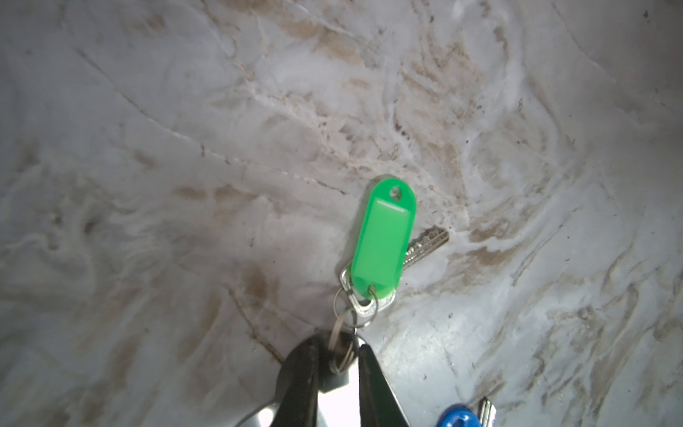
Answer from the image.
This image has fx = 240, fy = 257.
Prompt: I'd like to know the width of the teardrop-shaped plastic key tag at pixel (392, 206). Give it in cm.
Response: About 2.2 cm across.

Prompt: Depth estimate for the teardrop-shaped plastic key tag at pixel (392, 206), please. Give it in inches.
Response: Roughly 4.0 in.

